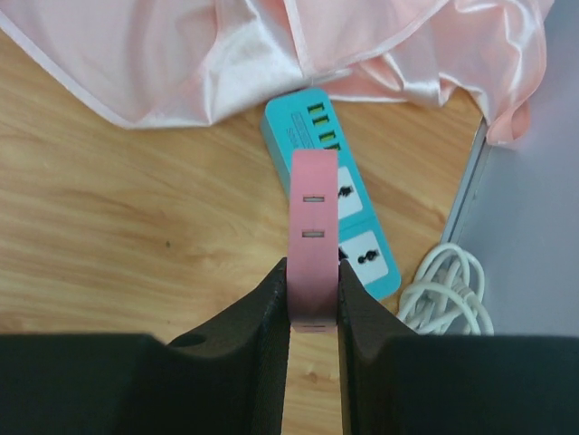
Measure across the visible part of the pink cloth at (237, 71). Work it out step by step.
Physical span: about 42.3 cm
Opposite edges: (48, 71), (543, 71)
Apparent span = 543 - 48 = 495 px
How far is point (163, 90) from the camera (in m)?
0.265
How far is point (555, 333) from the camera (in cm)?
30.6
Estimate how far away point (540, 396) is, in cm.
3.1
